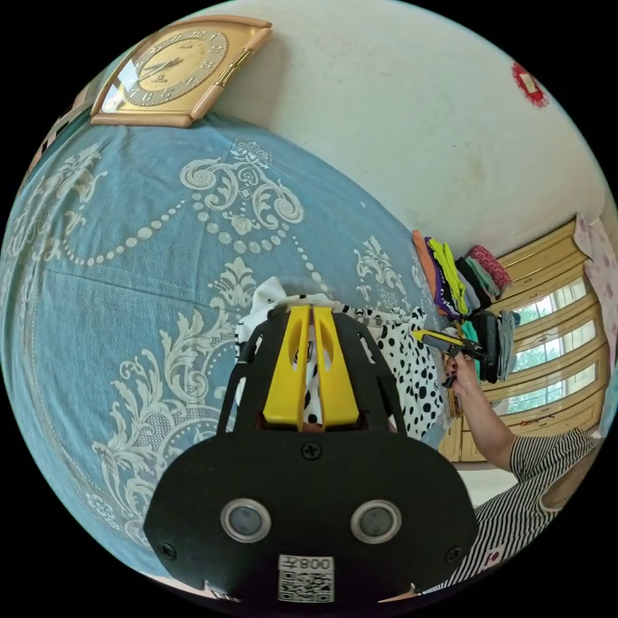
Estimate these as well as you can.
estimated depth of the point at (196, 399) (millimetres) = 192
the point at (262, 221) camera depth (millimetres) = 340
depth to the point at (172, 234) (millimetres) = 223
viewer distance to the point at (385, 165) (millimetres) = 620
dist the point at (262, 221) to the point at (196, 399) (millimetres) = 341
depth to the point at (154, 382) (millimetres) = 166
